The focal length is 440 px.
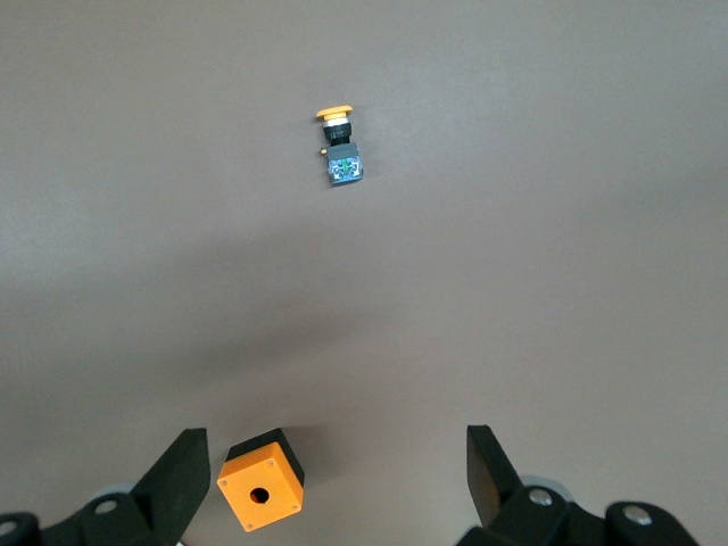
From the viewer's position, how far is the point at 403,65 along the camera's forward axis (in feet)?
1.54

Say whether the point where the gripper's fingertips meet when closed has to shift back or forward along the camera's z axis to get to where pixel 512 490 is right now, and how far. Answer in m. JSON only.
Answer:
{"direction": "back", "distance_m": 0.050}

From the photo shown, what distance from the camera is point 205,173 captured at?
481 mm

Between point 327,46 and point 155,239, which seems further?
point 155,239

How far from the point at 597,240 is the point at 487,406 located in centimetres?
24.7

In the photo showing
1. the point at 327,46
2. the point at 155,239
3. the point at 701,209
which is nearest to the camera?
the point at 327,46

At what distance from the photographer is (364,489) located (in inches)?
22.82

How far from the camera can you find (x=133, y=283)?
0.50 m

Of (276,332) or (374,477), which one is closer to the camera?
(276,332)

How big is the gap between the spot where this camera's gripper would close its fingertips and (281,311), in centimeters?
36.8

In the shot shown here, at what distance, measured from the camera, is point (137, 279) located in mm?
501

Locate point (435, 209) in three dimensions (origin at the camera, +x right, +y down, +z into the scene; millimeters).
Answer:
(79, -74, 506)

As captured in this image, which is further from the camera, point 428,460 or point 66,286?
point 428,460

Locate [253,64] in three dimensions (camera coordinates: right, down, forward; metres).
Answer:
(-0.119, -0.221, 0.460)

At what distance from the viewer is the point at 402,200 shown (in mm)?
501

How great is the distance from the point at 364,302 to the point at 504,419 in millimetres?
243

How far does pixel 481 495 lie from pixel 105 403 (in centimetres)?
53.9

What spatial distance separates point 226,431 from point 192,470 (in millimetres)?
451

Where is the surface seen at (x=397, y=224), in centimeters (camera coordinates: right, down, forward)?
(3.6, -5.8, 50.7)

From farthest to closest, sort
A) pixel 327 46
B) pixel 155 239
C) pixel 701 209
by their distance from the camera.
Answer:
pixel 701 209
pixel 155 239
pixel 327 46

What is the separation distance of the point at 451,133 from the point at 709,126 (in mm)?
303

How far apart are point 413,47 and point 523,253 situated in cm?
26.3

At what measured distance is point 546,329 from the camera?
1.791 feet

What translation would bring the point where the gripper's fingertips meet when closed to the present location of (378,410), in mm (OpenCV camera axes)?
(25, 111, 392)

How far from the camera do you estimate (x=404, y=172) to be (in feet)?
1.62

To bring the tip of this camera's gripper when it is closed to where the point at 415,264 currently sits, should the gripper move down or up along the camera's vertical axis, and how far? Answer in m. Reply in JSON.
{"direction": "up", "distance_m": 0.072}

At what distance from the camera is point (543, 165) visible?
1.647 ft
